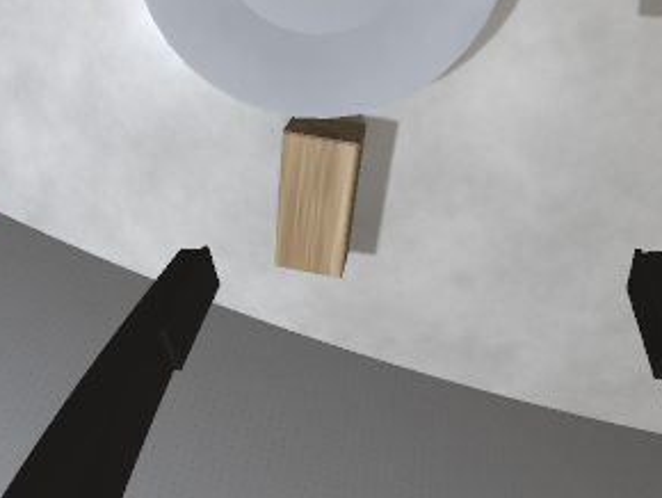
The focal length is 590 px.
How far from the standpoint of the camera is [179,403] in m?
0.632

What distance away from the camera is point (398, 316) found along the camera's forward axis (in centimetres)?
41.9

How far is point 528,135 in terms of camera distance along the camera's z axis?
0.323m

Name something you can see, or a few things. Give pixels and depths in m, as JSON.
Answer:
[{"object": "plate", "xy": [361, 17], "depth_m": 0.299}, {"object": "block", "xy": [318, 193], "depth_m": 0.336}]

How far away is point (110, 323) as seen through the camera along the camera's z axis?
27.04 inches

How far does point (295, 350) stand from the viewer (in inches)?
29.36

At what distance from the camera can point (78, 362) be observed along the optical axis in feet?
2.062

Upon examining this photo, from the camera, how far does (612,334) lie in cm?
39.6

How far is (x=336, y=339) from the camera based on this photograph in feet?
1.451
